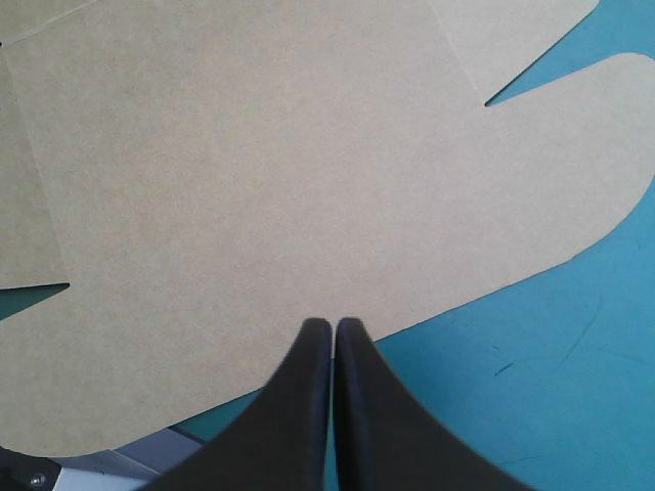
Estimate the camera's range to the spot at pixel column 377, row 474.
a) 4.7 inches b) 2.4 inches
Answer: b) 2.4 inches
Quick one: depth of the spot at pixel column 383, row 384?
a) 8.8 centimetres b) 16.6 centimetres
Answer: a) 8.8 centimetres
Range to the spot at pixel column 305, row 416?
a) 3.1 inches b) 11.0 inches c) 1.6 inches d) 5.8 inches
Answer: a) 3.1 inches
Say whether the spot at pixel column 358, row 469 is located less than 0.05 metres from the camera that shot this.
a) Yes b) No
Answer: b) No
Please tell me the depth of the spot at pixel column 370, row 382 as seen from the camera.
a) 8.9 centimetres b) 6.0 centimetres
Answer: a) 8.9 centimetres
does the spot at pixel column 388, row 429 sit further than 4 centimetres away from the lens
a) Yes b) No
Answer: a) Yes
